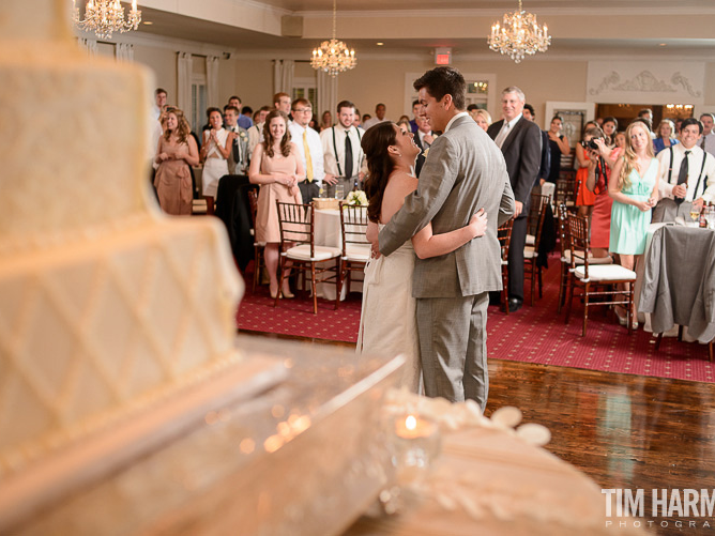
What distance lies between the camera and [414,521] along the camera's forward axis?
1306 mm

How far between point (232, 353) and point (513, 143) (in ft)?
18.8

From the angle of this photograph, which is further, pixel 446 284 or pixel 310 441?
pixel 446 284

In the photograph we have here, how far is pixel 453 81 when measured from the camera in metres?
3.22

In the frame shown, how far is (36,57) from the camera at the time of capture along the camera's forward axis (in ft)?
3.04

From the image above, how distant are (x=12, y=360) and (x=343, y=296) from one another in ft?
20.5

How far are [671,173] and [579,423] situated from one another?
3924mm

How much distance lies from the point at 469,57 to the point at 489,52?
0.50 metres

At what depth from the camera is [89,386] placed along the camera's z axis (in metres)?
0.98

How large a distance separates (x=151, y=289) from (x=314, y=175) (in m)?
6.92

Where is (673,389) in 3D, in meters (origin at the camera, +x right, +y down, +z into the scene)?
(1.99, 0.77, 4.76)

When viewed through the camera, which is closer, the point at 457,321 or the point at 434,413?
the point at 434,413

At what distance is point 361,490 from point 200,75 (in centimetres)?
1694

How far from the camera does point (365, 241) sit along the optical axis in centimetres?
682

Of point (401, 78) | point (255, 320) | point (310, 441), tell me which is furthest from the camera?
point (401, 78)

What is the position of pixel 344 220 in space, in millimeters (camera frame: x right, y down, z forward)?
(-122, -429, 6891)

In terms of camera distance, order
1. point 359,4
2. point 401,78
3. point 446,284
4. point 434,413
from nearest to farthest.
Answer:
point 434,413, point 446,284, point 359,4, point 401,78

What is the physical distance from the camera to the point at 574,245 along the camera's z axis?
20.9 feet

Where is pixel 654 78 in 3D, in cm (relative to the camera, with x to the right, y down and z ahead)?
(630, -402, 1603)

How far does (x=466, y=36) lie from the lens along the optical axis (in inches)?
552

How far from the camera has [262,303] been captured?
7018 mm

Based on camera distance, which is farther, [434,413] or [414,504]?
[434,413]

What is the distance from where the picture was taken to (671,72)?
1593cm
